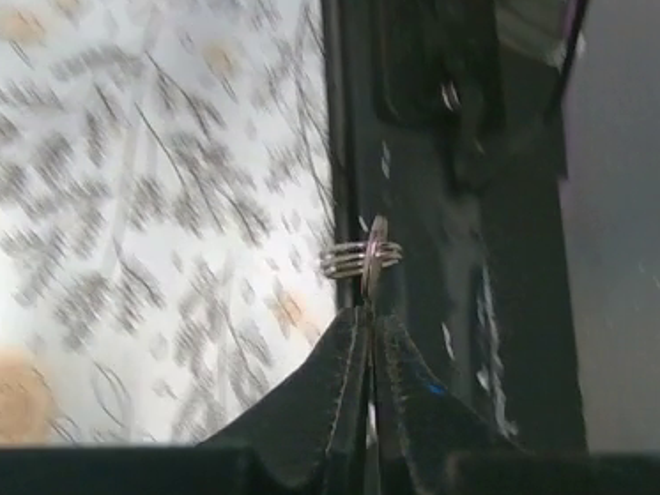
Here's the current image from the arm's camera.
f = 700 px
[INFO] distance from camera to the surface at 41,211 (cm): 22.2
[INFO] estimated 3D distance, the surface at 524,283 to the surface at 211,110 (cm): 16.2
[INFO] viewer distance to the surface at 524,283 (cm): 31.9
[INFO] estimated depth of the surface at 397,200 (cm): 29.2
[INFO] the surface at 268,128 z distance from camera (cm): 26.7
